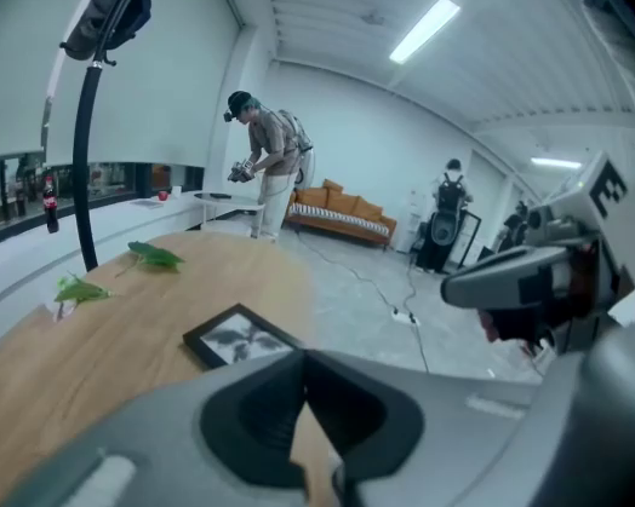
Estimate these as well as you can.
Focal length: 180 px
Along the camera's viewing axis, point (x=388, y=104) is 2.48 m out.
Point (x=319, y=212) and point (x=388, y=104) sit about 2.22 m from each other.
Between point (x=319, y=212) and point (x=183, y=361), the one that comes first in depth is point (x=183, y=361).
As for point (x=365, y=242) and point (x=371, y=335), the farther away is point (x=365, y=242).
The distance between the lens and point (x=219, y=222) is 1.47 m.
